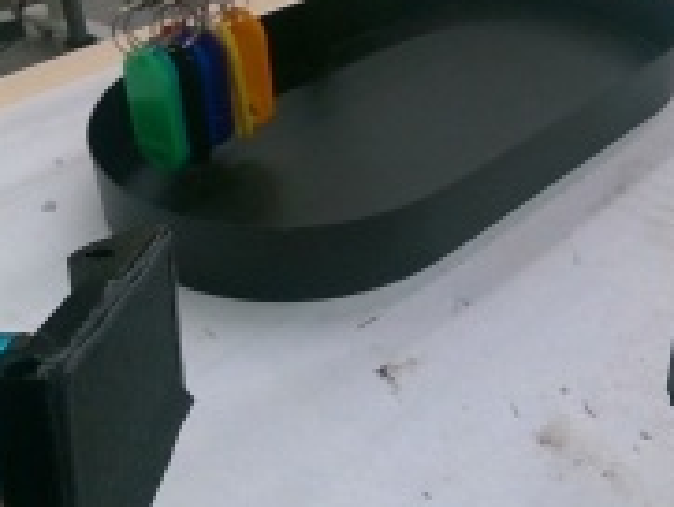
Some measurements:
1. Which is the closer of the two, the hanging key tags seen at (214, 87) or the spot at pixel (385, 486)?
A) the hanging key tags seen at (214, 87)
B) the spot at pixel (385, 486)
B) the spot at pixel (385, 486)
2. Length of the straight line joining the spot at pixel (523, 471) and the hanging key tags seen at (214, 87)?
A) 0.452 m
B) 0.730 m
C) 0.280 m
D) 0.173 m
D) 0.173 m
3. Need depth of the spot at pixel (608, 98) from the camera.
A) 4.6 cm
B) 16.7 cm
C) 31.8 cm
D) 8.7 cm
C) 31.8 cm
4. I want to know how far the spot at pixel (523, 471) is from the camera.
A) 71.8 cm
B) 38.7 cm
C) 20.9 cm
C) 20.9 cm
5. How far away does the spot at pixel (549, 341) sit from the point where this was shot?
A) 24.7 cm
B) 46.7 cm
A) 24.7 cm
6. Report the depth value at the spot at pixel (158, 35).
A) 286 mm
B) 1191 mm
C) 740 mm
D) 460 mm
A) 286 mm
